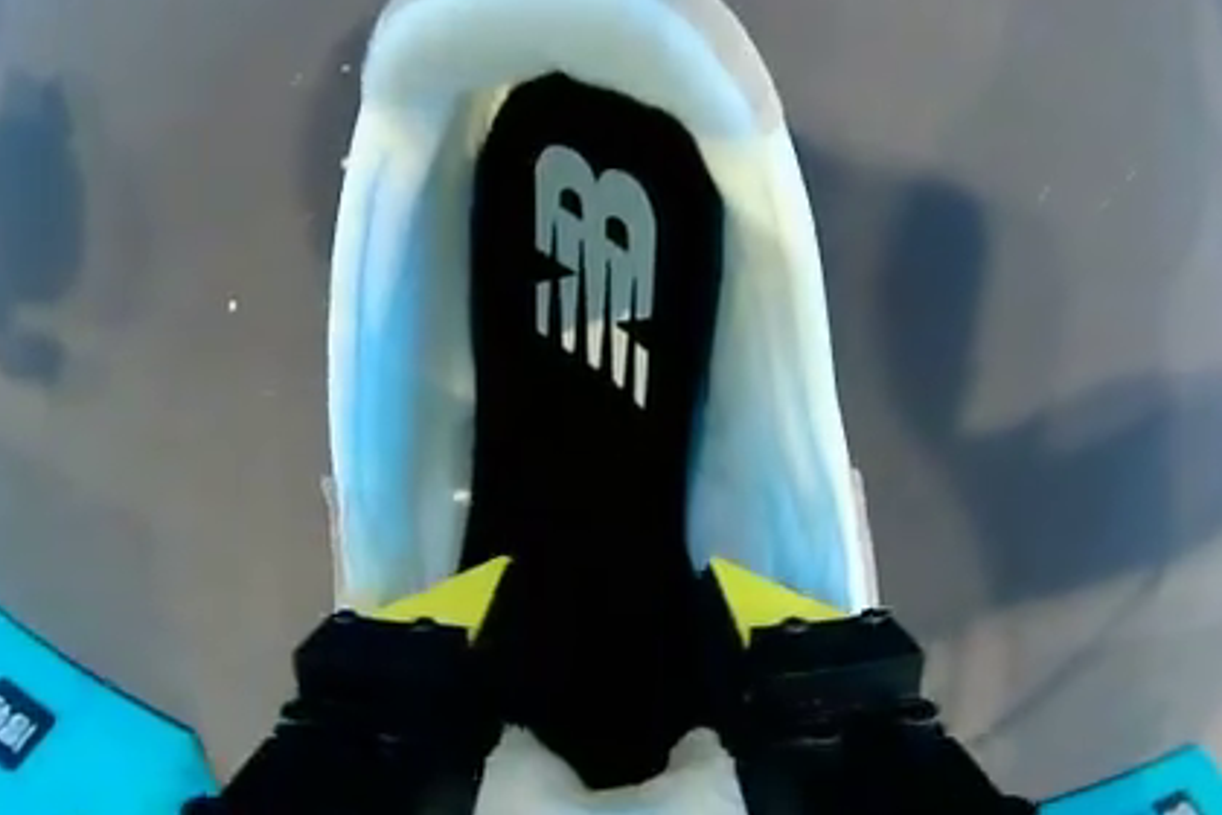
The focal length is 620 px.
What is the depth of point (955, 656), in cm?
21.0
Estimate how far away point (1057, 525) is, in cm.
19.9
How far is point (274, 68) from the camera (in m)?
0.167
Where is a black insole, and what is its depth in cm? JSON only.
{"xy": [594, 234], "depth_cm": 13.6}
